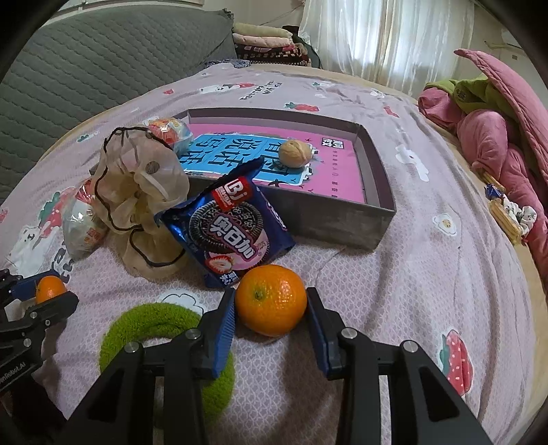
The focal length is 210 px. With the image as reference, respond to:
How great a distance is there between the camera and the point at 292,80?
587 mm

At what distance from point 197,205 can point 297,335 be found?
0.297ft

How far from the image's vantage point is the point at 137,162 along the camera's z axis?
112 mm

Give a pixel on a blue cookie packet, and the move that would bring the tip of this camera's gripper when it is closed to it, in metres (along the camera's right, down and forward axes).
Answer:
(228, 229), offset (-0.025, -0.042, -0.015)

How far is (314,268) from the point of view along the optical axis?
0.452 feet

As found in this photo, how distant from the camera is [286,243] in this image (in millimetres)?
139

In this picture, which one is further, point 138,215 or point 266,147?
point 266,147

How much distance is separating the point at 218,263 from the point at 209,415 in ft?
0.275

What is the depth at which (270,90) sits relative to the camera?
0.471 m

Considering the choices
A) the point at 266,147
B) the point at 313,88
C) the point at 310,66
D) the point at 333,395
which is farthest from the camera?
the point at 310,66

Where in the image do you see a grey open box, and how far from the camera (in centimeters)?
(329, 216), 13.6 centimeters

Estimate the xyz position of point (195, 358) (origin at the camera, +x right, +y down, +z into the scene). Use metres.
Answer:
(-0.028, 0.043, 0.063)

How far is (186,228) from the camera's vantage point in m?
0.106

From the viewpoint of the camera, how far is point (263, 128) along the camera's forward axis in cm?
29.7

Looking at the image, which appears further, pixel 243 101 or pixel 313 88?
pixel 313 88

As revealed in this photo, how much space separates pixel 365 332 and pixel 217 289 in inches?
3.80

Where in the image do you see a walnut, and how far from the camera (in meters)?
(295, 153), 0.189 meters

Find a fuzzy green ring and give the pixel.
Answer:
[154, 322]

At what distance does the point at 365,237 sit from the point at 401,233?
41mm

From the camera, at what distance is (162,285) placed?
126mm

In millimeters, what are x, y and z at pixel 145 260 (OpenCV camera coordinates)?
(-84, 14, 121)
